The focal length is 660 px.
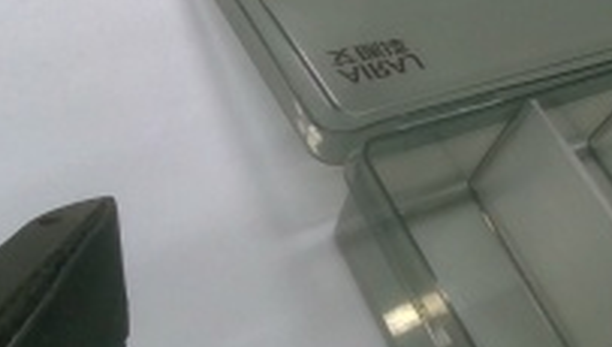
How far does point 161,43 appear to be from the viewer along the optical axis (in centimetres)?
20.3

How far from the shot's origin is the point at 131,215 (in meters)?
0.171

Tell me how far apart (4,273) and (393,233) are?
8.3 centimetres

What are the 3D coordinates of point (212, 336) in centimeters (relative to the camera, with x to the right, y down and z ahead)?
(-2.3, 4.0, 15.8)

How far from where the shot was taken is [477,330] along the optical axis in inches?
6.69

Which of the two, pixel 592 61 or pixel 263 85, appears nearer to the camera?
pixel 263 85

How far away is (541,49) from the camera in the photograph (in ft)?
0.762

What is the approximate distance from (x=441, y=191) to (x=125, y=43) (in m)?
0.105

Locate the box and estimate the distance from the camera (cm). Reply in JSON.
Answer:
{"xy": [405, 282], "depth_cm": 13.6}

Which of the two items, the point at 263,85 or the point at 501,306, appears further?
the point at 263,85

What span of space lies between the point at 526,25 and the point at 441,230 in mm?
98

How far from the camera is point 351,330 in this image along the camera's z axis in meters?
0.165

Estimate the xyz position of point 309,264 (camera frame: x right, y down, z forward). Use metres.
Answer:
(0.001, 0.024, 0.173)

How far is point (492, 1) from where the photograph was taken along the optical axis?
241 mm

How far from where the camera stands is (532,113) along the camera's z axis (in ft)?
0.527

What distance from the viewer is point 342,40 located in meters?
0.216

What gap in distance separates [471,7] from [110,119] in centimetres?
13.3
